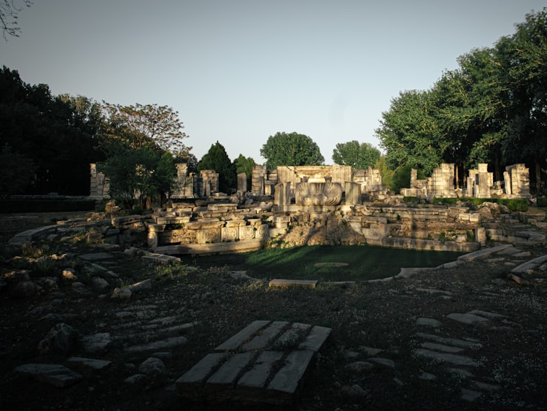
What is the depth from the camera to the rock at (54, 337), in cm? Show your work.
Edge pixels: (39, 341), (75, 341)
Actual span across the line of sight ≈ 33.9 cm
Span in the image = 75 - 39 = 36 px
Focal length ≈ 350 px
Distance = focal length · actual span / span in the image = 350 · 33.9 / 36 = 329.6 cm
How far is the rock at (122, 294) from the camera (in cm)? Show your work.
Edge pixels: (111, 294), (132, 294)
Actual span across the line of sight ≈ 31.2 cm
Span in the image = 132 - 111 = 21 px
Distance = focal length · actual span / span in the image = 350 · 31.2 / 21 = 520.0 cm
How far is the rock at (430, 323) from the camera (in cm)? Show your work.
Edge pixels: (416, 320), (441, 324)
Actual span across the line of sight ≈ 30.5 cm
Span in the image = √((441 - 416)² + (324 - 320)²) = 25 px
Distance = focal length · actual span / span in the image = 350 · 30.5 / 25 = 427.0 cm
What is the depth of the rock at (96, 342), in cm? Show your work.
Edge pixels: (82, 345), (111, 338)
Actual span across the line of sight ≈ 30.3 cm
Span in the image = √((111 - 82)² + (345 - 338)²) = 30 px
Distance = focal length · actual span / span in the image = 350 · 30.3 / 30 = 353.5 cm
